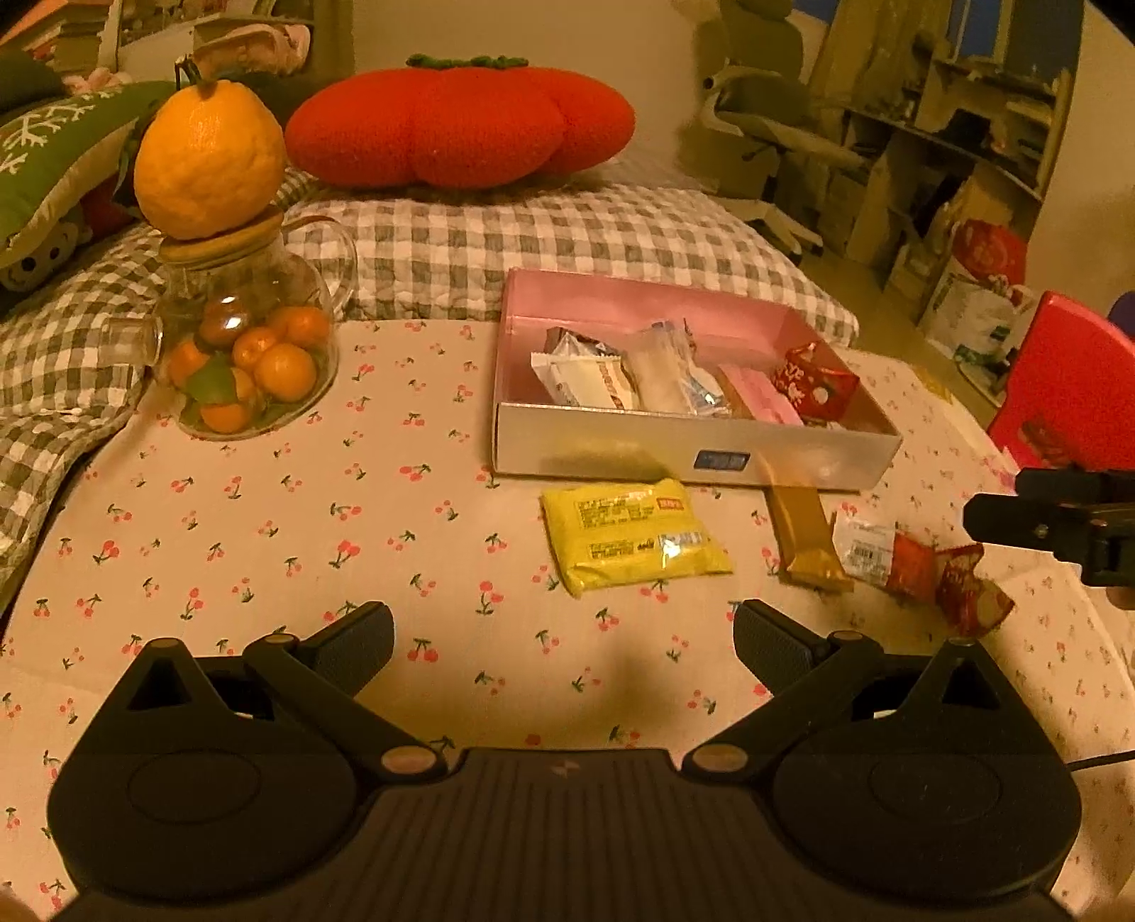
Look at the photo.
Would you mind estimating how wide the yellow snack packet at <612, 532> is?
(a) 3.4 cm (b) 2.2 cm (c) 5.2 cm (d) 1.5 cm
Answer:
(c)
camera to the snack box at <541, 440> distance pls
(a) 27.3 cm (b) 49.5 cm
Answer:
(a)
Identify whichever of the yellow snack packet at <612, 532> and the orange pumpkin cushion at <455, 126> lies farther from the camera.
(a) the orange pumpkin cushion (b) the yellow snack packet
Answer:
(a)
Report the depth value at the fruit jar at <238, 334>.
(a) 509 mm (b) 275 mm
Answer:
(b)
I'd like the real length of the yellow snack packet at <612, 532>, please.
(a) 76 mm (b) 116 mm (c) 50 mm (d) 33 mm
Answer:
(a)
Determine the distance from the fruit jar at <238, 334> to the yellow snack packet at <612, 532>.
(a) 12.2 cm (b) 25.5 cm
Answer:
(b)
